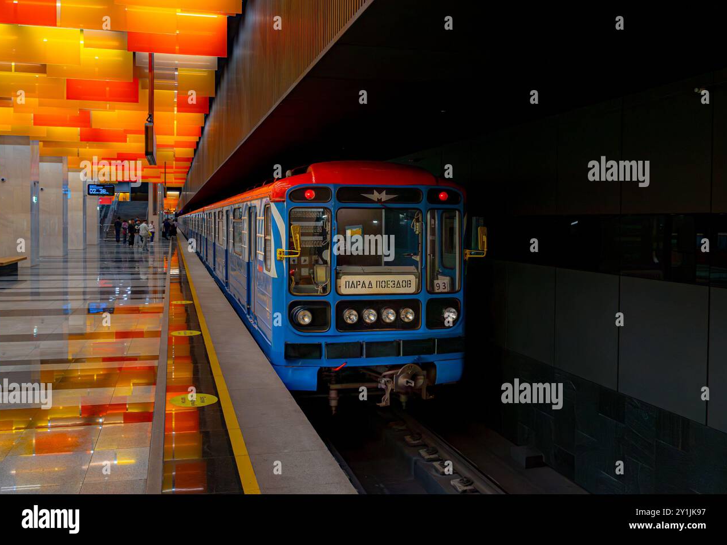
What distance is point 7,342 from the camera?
10315mm

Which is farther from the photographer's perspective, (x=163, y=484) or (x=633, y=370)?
(x=633, y=370)

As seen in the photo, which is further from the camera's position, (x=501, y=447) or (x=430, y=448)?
(x=501, y=447)

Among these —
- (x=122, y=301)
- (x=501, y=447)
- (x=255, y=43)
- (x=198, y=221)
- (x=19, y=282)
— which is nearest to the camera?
(x=501, y=447)

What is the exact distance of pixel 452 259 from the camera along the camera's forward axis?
8210 mm

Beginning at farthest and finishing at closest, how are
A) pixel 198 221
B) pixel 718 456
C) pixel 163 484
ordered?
pixel 198 221
pixel 718 456
pixel 163 484

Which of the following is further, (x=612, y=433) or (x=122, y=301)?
(x=122, y=301)

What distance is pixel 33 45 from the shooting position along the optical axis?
13386 millimetres

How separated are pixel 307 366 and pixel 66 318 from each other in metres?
7.00

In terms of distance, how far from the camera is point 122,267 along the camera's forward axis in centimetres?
2539

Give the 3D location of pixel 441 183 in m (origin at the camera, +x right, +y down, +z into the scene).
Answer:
(0.94, -1.08, 8.13)

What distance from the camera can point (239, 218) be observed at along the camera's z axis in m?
11.8

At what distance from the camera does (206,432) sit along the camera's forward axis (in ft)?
18.4

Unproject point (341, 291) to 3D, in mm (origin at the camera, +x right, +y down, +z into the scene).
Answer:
(-260, 217, 7817)

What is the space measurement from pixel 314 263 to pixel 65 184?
101 ft

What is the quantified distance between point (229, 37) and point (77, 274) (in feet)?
34.7

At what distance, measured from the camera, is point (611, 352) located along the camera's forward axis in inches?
296

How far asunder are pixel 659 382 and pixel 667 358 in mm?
278

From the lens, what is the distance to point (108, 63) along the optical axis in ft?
48.6

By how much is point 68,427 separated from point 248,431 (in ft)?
5.99

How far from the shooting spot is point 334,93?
7582mm

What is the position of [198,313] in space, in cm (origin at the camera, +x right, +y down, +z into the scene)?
(-309, 77, 1250)

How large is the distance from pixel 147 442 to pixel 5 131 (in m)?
20.4
